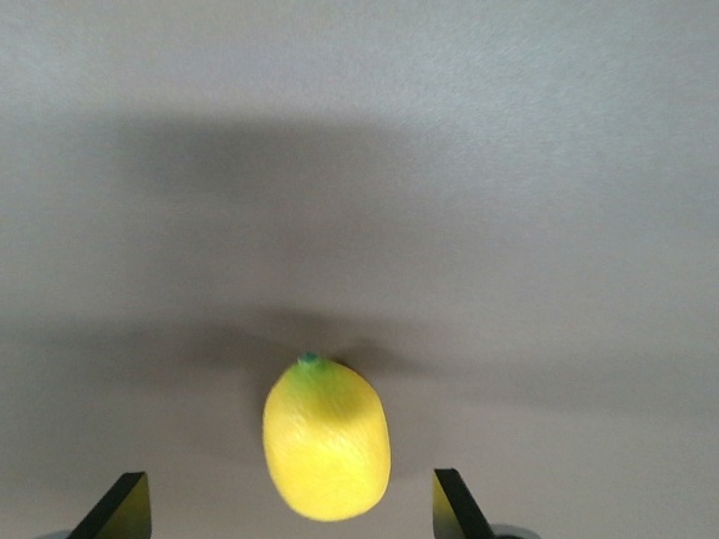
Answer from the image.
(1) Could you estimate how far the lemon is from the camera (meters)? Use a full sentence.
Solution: The lemon appears at a camera distance of 0.211 m.
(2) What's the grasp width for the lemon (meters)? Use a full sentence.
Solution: A grasp on the lemon requires a jaw opening of about 0.061 m.
